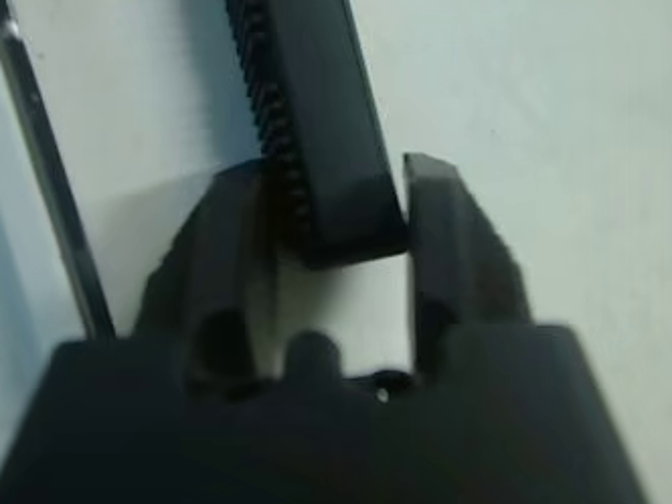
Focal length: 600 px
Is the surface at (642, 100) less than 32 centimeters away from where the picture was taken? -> Yes.
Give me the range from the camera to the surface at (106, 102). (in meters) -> Maybe 0.109 meters.
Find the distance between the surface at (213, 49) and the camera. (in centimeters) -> Approximately 11.7 centimeters.
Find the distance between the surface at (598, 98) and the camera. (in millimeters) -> It's roughly 154 millimeters from the lens.
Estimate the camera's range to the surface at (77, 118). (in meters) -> 0.107 meters or so.
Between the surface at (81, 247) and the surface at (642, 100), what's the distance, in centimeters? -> I get 14.6 centimeters.
